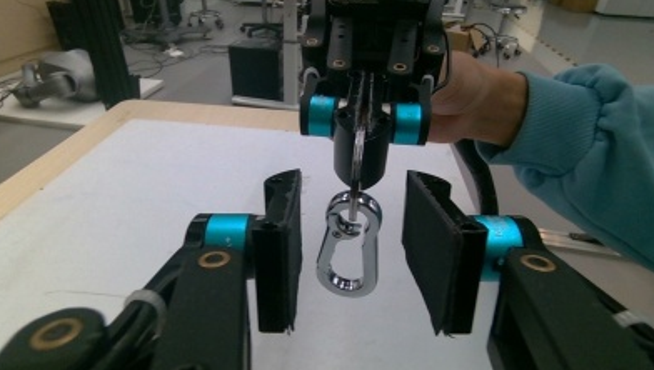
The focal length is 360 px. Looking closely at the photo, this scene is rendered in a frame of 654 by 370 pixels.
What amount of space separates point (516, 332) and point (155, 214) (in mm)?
389

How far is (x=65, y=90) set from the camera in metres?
1.897

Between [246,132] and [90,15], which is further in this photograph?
[90,15]

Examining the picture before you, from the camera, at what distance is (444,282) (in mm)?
80

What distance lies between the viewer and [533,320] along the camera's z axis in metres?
0.058

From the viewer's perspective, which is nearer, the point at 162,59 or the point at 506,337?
the point at 506,337

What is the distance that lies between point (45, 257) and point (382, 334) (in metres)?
0.314

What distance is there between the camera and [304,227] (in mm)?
385

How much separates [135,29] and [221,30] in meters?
0.782

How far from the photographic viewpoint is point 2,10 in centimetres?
228.9

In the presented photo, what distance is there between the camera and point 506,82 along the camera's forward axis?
248 millimetres

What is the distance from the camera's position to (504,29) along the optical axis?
3434mm

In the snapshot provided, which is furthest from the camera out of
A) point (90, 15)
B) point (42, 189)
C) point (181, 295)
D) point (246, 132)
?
point (90, 15)

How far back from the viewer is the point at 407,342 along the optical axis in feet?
0.929

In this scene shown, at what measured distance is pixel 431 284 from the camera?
0.088m

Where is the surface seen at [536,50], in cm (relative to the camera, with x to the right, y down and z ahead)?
(170.4, -109.6, 296.4)

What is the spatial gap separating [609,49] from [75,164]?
363.6 cm

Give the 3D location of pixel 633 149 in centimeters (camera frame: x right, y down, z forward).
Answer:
(20.1, -2.4, 24.1)

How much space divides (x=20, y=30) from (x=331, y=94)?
3.250 m

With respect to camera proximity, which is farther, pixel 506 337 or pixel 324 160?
pixel 324 160

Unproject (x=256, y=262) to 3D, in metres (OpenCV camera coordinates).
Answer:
(-0.015, 0.017, 0.077)

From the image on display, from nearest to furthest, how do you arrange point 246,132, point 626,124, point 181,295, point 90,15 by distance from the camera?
point 181,295 → point 626,124 → point 246,132 → point 90,15

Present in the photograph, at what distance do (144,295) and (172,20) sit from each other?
3.935 metres
